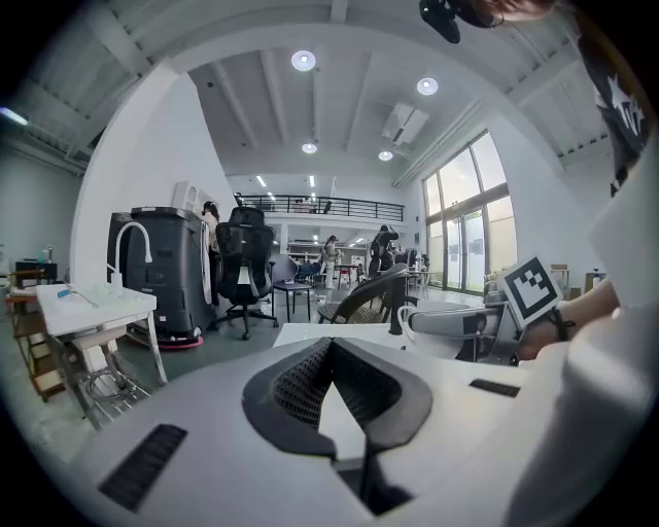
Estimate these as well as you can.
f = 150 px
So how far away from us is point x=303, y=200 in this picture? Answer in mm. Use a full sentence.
From the viewpoint of this photo, point x=303, y=200 is 6543 mm away.
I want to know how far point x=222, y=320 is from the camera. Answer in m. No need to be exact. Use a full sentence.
Relative to the camera, point x=222, y=320 sits at a depth of 1.29 m.
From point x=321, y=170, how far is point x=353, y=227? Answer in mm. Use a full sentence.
Measured in 3D, the distance from point x=321, y=170 to point x=353, y=227 is 2854 mm.
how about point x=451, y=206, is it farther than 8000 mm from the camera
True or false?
False.
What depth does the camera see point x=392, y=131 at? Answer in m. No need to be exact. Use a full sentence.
From the viewpoint of this photo, point x=392, y=131 is 3.77 m away.
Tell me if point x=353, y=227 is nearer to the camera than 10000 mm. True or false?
True.
